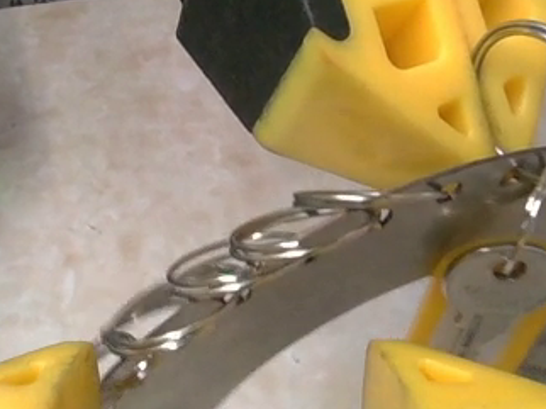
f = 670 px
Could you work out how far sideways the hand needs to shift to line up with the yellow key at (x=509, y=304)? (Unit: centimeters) right by 4.3
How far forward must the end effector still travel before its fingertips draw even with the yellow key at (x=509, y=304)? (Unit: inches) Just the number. 0.5
